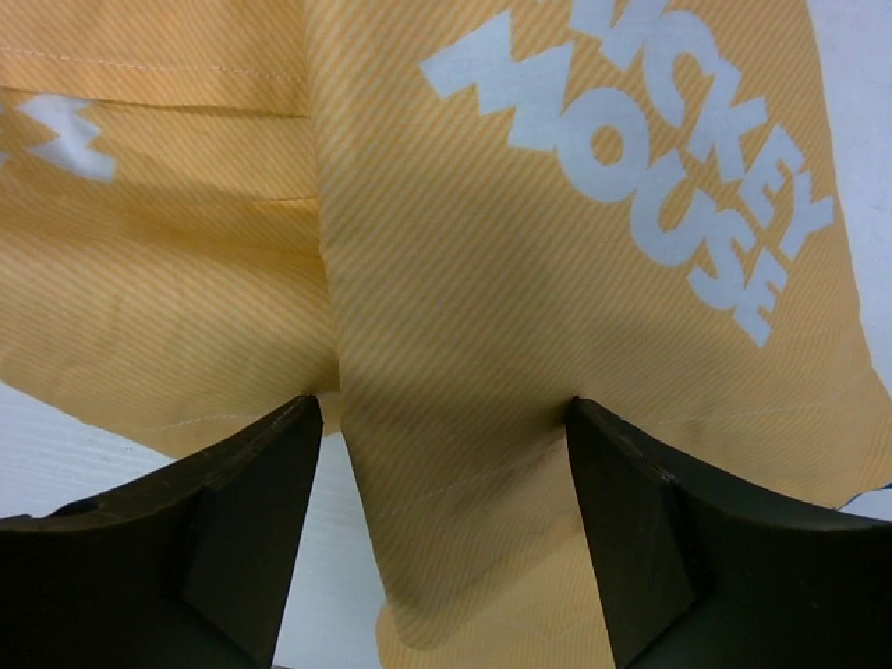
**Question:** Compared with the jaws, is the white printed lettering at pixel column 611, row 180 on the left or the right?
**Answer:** right

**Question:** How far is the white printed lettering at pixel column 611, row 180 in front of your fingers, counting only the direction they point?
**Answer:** 1.1 in

